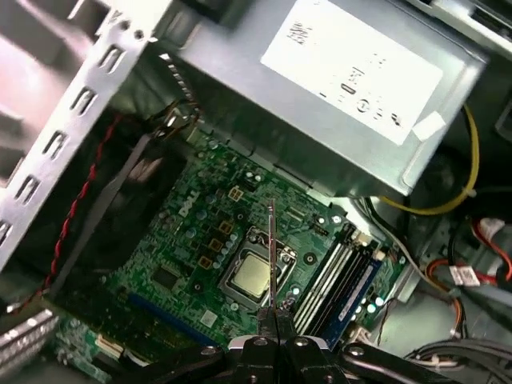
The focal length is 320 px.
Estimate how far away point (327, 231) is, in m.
0.292
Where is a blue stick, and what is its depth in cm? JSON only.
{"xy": [358, 289], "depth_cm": 27.2}
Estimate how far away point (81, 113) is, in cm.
13.4
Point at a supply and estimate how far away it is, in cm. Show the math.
Location: (345, 79)
Endpoints: (235, 28), (438, 142)
Size in the image = sqrt((438 - 235)**2 + (142 - 28)**2) = 233 px
Actual size ~ 11.2 cm
Distance = focal length * actual size / size in the image = 320 * 11.2 / 233 = 15.4 cm
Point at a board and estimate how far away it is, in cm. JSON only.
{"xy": [185, 239], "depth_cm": 29.0}
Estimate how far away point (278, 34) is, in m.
0.151
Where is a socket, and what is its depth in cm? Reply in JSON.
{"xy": [252, 272], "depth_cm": 28.4}
